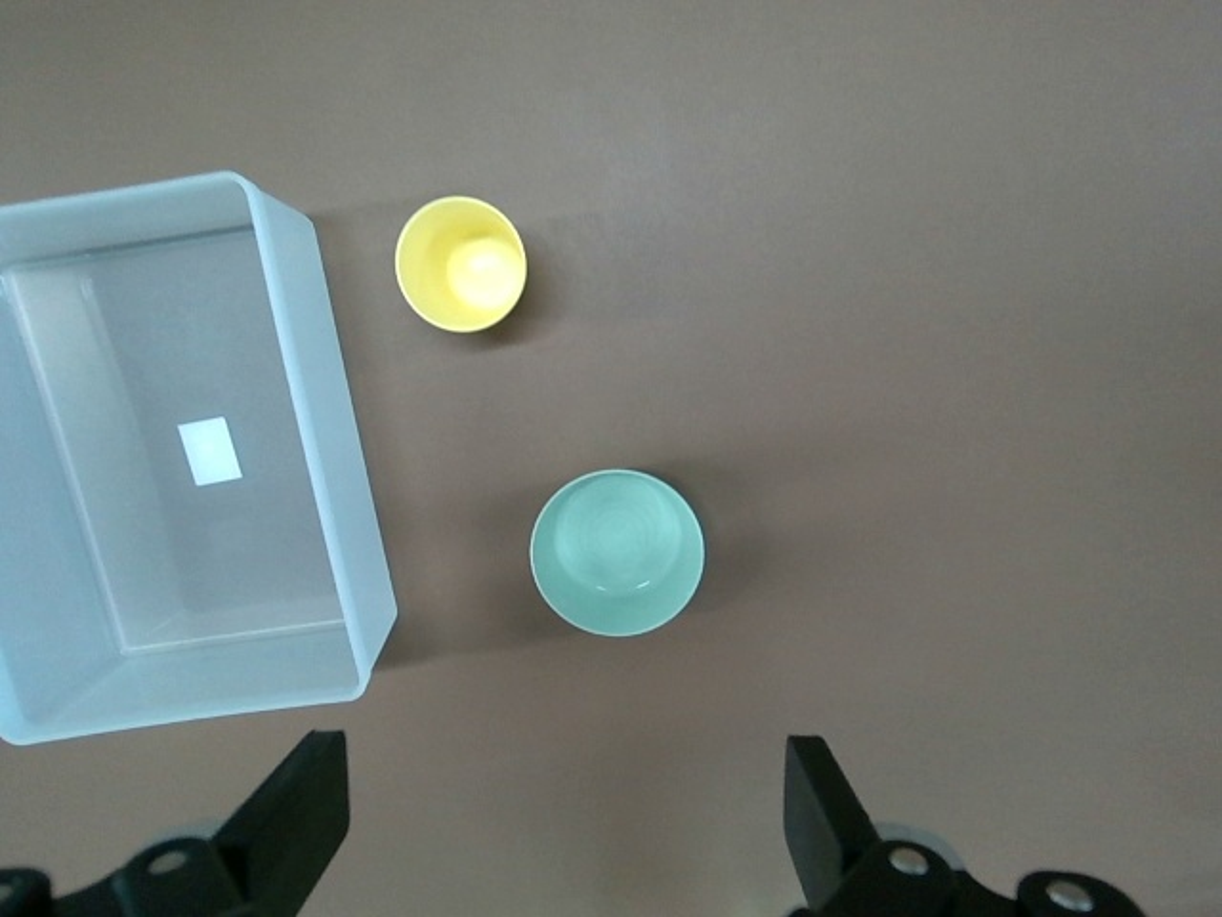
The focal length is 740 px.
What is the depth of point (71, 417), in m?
0.533
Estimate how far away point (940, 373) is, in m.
0.523
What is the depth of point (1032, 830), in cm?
60.2
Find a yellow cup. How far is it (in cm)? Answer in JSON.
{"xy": [461, 256], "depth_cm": 50.4}
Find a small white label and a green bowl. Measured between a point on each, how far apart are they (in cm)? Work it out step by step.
Small white label: pixel (205, 438), depth ≈ 53.6 cm
Green bowl: pixel (617, 543), depth ≈ 55.3 cm
Offset in the image plane ≈ 31.1 cm
Depth offset = 55.3 − 53.6 = 1.7 cm
Distance = √(offset in the image plane² + depth offset²) = √(31.1² + 1.7²) = 31.1 cm
